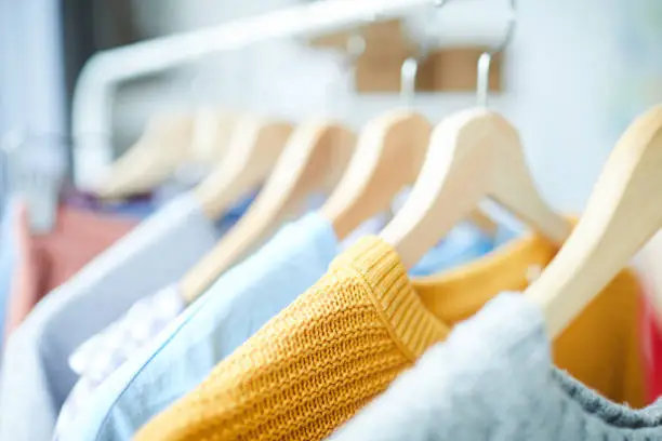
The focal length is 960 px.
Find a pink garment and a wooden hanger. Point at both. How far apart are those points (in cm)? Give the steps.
Pink garment: pixel (56, 255), depth: about 97.2 cm
Wooden hanger: pixel (385, 163), depth: about 76.1 cm
Difference across the image: about 33.0 cm
Depth difference = 97.2 - 76.1 = 21.1 cm
Straight-line distance = sqrt(difference across the image^2 + depth difference^2) = sqrt(33.0^2 + 21.1^2) = 39.2 cm
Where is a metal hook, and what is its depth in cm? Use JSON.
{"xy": [408, 79], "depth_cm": 83.1}
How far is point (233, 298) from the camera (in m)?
0.616
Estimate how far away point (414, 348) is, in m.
0.606
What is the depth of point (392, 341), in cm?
59.1
